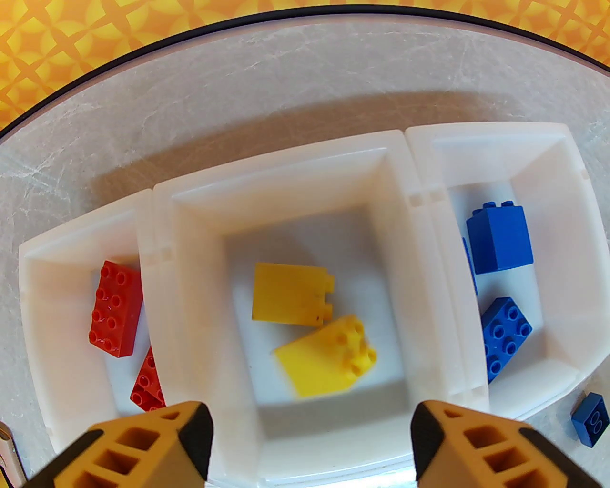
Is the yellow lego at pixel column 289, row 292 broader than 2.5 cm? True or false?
true
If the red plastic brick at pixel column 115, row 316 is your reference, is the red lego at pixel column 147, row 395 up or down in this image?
down
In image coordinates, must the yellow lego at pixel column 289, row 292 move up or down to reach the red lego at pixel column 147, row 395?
down
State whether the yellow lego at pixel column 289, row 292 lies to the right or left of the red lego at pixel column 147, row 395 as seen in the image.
right
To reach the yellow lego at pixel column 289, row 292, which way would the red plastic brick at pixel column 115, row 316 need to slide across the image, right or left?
right
